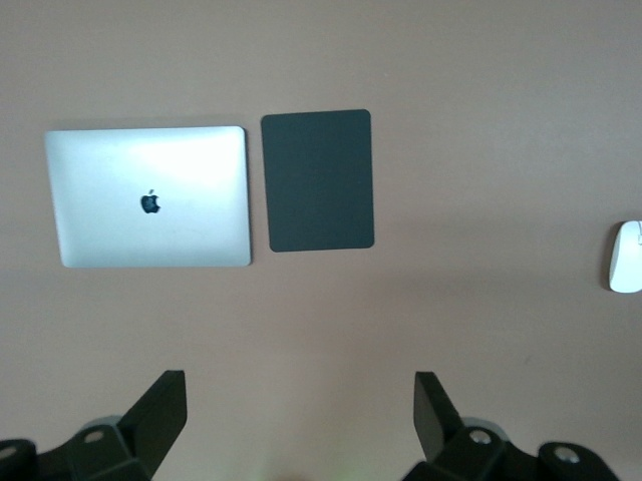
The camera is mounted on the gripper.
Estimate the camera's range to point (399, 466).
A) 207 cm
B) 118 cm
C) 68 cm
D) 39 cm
C)

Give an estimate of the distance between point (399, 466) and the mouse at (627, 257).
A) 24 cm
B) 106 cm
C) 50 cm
C)

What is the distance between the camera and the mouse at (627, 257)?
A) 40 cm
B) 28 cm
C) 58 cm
C)

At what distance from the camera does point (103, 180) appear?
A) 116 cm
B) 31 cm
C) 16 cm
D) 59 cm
D)

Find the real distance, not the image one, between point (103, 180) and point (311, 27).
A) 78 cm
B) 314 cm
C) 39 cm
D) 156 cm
C)

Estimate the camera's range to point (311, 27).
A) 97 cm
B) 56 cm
B)

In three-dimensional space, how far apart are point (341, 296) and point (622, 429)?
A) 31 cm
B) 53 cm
B)

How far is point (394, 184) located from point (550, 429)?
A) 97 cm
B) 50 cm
B)

